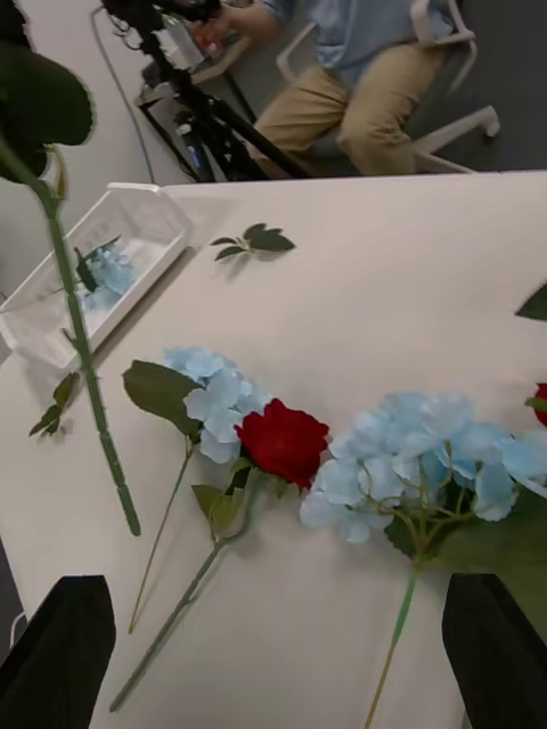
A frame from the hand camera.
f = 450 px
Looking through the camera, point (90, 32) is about two hundred thirteen centimetres away.
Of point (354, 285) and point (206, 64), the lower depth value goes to point (354, 285).
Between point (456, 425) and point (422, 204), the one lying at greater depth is point (422, 204).
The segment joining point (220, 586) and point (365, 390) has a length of twenty-three centimetres.
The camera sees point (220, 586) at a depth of forty centimetres.
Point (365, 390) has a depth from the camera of forty-four centimetres.
